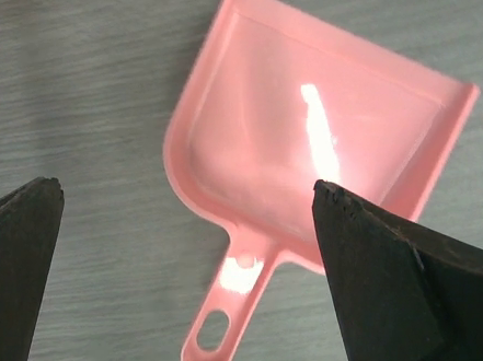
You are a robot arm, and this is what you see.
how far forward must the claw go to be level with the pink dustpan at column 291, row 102 9.1 cm.
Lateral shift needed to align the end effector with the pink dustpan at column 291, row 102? Right by 5.8 cm.
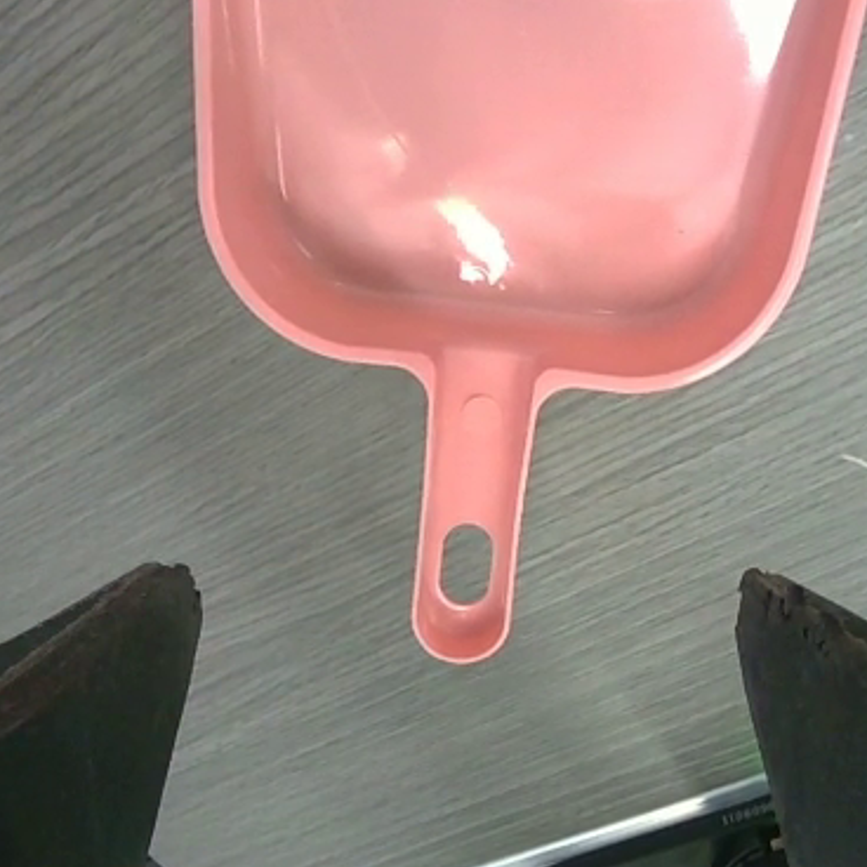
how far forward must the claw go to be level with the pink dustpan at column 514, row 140 12.4 cm.
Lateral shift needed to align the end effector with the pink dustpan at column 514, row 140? Right by 1.1 cm.
